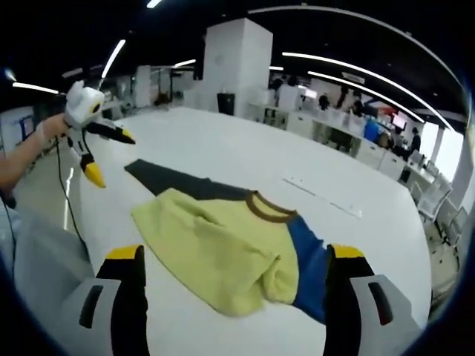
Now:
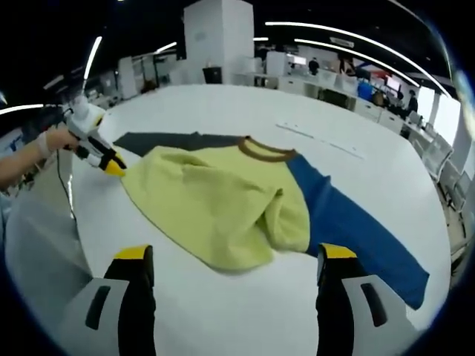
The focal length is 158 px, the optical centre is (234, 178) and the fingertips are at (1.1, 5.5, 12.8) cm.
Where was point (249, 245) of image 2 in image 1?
[247, 297]
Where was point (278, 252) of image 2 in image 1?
[270, 303]
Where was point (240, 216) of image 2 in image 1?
[243, 275]
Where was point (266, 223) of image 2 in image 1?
[263, 281]
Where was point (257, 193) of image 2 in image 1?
[259, 257]
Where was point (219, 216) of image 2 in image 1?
[226, 272]
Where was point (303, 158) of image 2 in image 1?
[302, 220]
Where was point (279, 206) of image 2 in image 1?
[276, 268]
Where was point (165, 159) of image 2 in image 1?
[178, 206]
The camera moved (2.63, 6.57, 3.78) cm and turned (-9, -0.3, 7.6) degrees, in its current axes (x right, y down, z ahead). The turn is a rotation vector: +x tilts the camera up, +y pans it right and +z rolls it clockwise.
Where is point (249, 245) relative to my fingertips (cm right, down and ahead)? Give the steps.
Match in image 1: (247, 297)
Lens distortion: too large to triangulate
Estimated depth ≈ 18.5 cm
Right of the camera ≈ 1.8 cm
Down from the camera ≈ 8.4 cm
From the fingertips = (right, down, depth) - fingertips = (1.8, 8.4, 18.5) - (1.1, 5.5, 12.8) = (0.7, 2.9, 5.7) cm
Would closing now pinch that exact spot? no
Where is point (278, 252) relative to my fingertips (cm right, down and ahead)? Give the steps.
Match in image 1: (270, 303)
Lens distortion: too large to triangulate
Estimated depth ≈ 17.5 cm
Right of the camera ≈ 5.4 cm
Down from the camera ≈ 9.3 cm
From the fingertips = (right, down, depth) - fingertips = (5.4, 9.3, 17.5) - (1.1, 5.5, 12.8) = (4.3, 3.8, 4.7) cm
Would closing now pinch that exact spot? no
